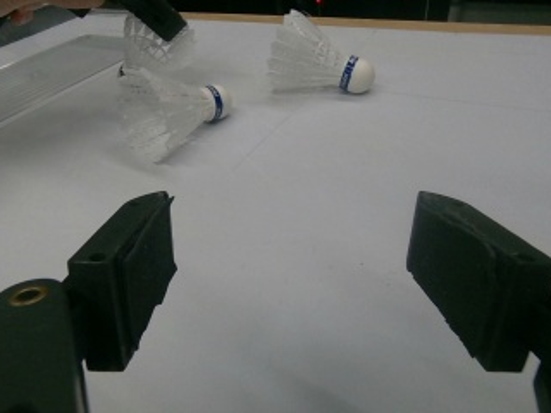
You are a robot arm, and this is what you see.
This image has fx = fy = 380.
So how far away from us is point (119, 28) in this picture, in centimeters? The depth is 53 centimeters.
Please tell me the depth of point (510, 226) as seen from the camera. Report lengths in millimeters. I'd say 183 millimeters.
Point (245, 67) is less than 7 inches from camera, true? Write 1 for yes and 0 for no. 0
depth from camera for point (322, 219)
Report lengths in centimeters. Close to 20 centimeters.
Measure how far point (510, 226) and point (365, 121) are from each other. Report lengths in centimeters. roughly 12 centimeters
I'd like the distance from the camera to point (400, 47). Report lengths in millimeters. About 370 millimeters from the camera.
